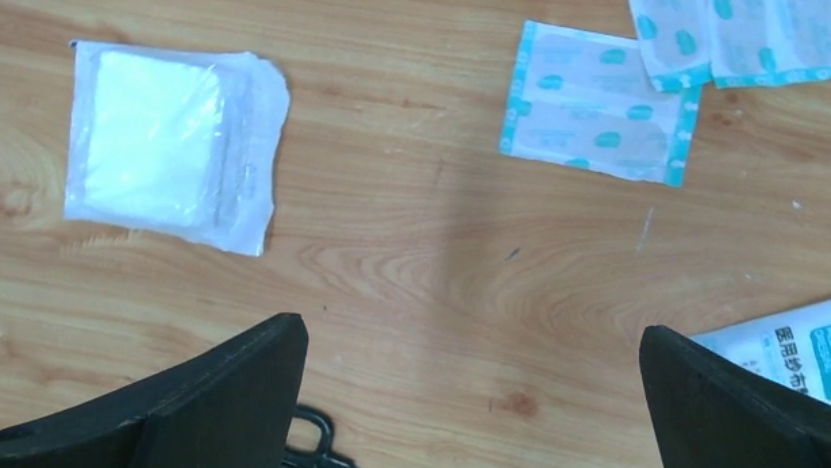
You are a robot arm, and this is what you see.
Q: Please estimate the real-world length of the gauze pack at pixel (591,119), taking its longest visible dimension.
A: 0.089 m.
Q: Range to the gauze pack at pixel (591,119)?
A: 0.275 m.
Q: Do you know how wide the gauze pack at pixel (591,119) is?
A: 0.062 m.
